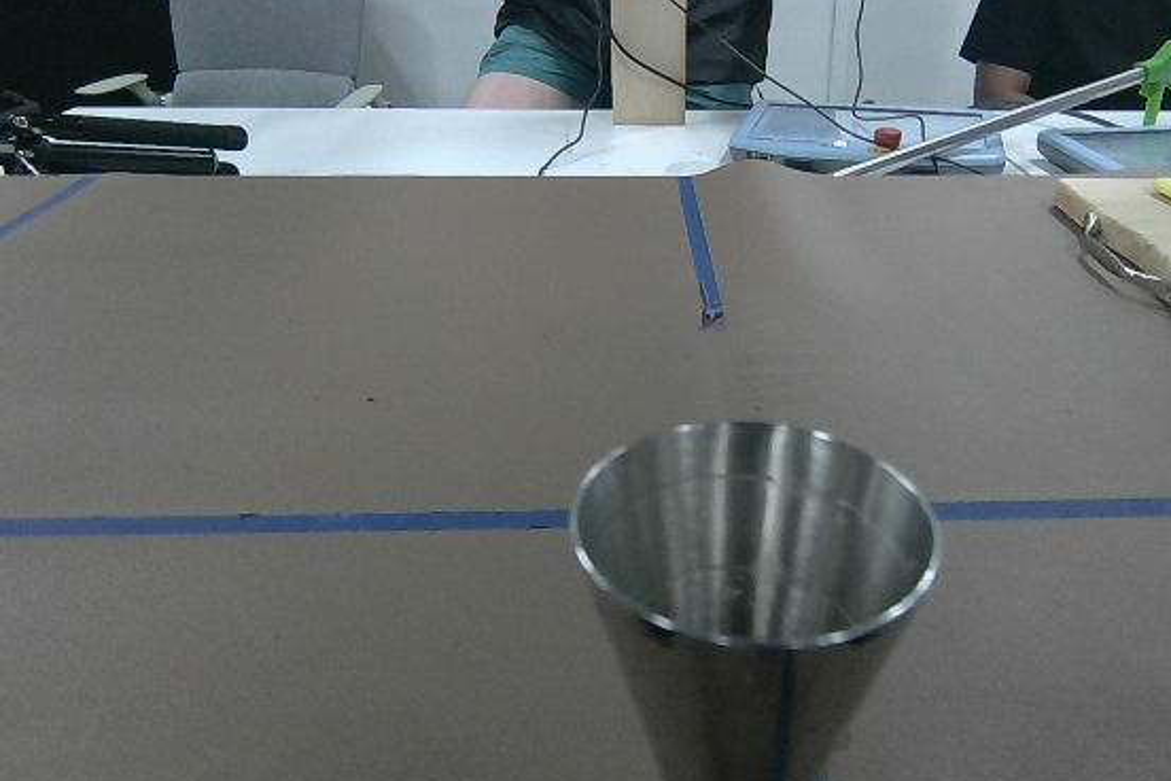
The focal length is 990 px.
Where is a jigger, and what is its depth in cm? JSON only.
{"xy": [760, 559], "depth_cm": 15.2}
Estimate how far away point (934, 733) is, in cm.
24.5
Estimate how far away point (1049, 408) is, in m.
0.397
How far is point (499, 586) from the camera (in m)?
0.294
